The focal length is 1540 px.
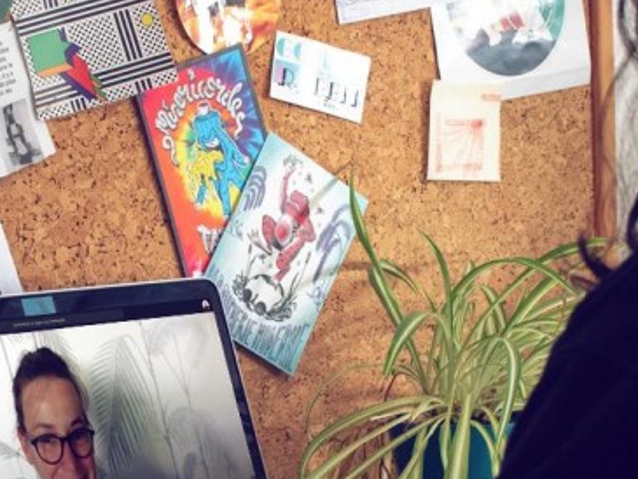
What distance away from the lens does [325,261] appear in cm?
136

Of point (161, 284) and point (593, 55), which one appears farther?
point (593, 55)

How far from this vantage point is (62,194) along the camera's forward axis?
121 cm

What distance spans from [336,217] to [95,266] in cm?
24

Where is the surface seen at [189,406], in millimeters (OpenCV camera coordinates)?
(-100, 129, 1196)

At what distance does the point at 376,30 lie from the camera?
1.39 metres

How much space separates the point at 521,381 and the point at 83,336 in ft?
1.22

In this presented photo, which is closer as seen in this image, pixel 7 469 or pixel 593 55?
pixel 7 469

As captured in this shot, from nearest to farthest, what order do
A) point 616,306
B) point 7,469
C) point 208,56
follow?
1. point 616,306
2. point 7,469
3. point 208,56

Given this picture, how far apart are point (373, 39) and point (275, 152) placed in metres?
0.15

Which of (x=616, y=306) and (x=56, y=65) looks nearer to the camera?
(x=616, y=306)

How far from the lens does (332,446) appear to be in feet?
4.49

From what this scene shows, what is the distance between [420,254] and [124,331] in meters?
0.35

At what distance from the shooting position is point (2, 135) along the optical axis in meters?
1.18

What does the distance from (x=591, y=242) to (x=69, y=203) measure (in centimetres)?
49

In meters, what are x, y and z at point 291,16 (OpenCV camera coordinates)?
(-0.02, -0.19, 1.34)

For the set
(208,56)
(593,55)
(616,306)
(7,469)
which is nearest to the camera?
(616,306)

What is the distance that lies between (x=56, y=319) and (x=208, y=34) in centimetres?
29

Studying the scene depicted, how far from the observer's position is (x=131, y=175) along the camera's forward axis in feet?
4.10

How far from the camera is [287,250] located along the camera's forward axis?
134cm

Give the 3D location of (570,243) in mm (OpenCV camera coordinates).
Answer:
(242, 4, 1485)

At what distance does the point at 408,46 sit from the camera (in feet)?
4.64

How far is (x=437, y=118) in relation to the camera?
143 centimetres
